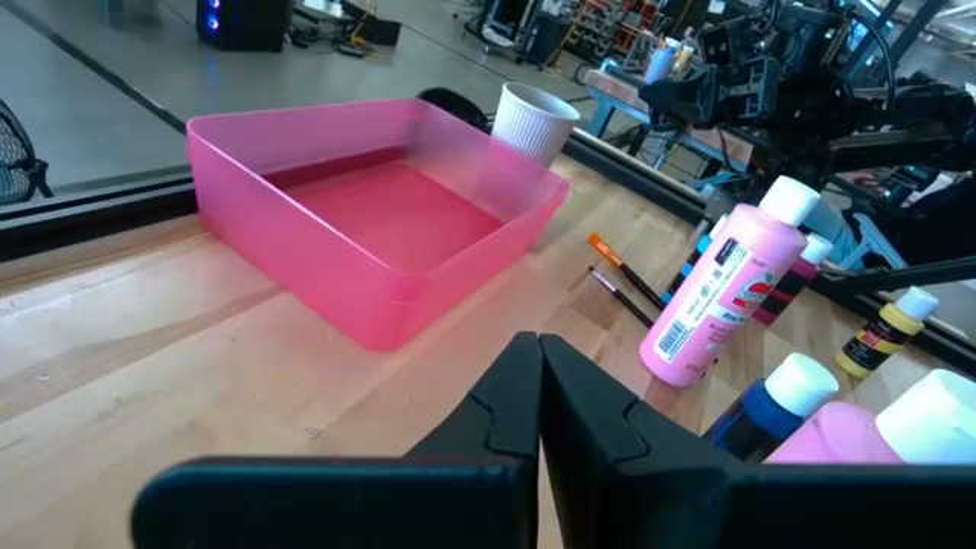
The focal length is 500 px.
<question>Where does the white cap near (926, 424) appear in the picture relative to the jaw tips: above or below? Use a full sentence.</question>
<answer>In the picture, the white cap near (926, 424) is below the jaw tips.</answer>
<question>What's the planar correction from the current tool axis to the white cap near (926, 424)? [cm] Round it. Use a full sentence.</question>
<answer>To aim the arm at the white cap near (926, 424), jog it 11 centimeters to the right and 3 centimeters down.</answer>
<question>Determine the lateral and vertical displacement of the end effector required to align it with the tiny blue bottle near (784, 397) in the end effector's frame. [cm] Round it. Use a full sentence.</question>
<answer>Along its own axes, the gripper should go toward the tiny blue bottle near (784, 397) by 14 centimeters to the right and 9 centimeters down.</answer>
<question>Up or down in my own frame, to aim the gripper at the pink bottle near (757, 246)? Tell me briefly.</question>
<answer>Move the gripper down.</answer>
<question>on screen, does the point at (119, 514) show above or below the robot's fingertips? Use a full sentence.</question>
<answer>In the photo, the point at (119, 514) is below the robot's fingertips.</answer>
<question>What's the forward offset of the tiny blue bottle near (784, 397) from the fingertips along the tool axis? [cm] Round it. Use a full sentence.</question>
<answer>The along-axis distance from the fingertips to the tiny blue bottle near (784, 397) works out to 12 centimeters.</answer>
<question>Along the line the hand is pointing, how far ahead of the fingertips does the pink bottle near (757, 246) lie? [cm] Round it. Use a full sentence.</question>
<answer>The forward distance from the fingertips along the gripper's axis to the pink bottle near (757, 246) is 20 centimeters.</answer>
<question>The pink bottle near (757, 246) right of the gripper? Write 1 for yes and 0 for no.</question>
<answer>1</answer>
